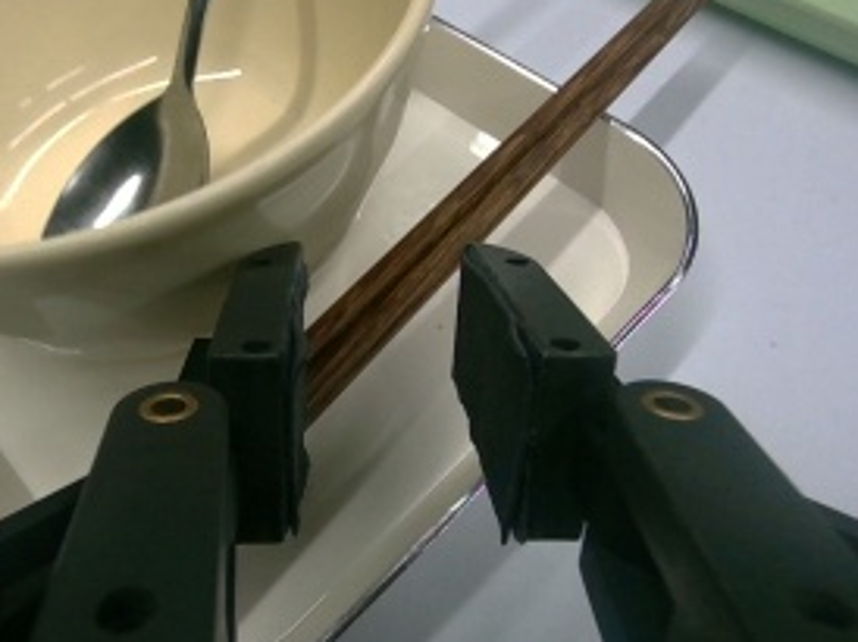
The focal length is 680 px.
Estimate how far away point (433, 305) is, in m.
0.150
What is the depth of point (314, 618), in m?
0.122
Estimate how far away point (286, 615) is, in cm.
12.3
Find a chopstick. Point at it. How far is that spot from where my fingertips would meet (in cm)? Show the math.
Where the fingertips would meet: pixel (368, 302), depth ≈ 10.8 cm
Chopstick: pixel (367, 314), depth ≈ 12.5 cm
Forward = object depth - fingertip depth = 12.5 - 10.8 = 1.7 cm
Right of the fingertips ≈ 0.1 cm
Down from the fingertips ≈ 0.1 cm
Total distance = √(forward² + right² + down²) = √(1.7² + 0.1² + 0.1²) = 1.7 cm
